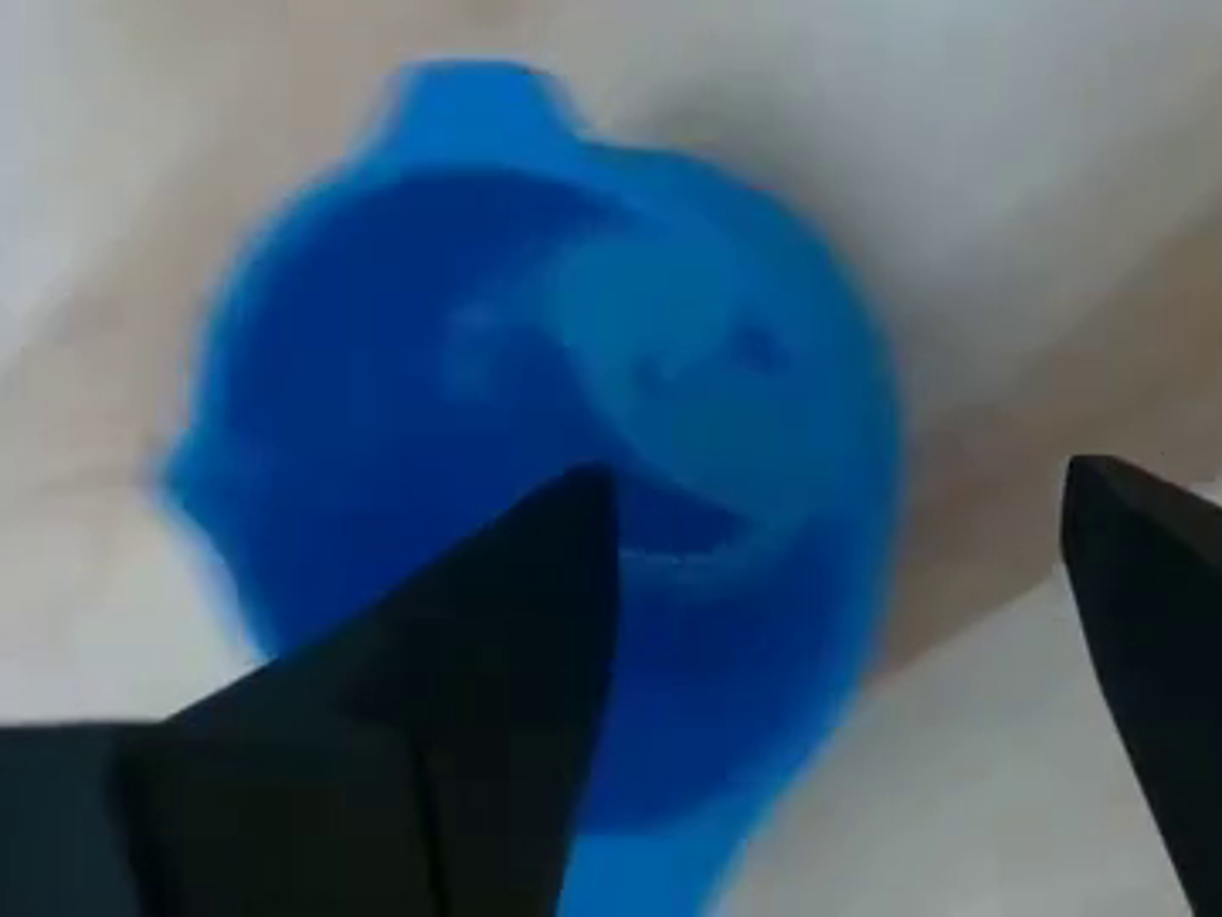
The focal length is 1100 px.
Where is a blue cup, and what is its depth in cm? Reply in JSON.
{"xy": [534, 303], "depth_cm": 15.6}
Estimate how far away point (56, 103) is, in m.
0.184
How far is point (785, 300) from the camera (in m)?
0.115
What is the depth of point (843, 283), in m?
0.150
